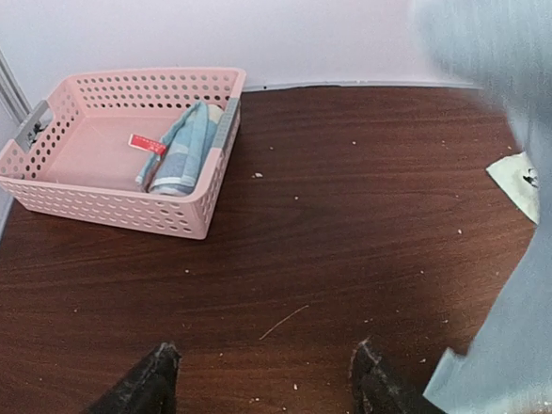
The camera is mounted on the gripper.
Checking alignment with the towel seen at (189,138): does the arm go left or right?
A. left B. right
A
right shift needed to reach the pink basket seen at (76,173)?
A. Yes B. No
B
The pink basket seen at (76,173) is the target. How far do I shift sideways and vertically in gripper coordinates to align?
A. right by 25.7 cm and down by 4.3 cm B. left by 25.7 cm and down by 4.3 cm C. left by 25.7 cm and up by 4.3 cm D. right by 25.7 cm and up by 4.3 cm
B
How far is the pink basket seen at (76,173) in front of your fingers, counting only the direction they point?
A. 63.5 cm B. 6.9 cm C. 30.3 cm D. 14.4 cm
C
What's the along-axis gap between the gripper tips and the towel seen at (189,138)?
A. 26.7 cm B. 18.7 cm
A
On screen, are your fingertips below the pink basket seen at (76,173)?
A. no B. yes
B
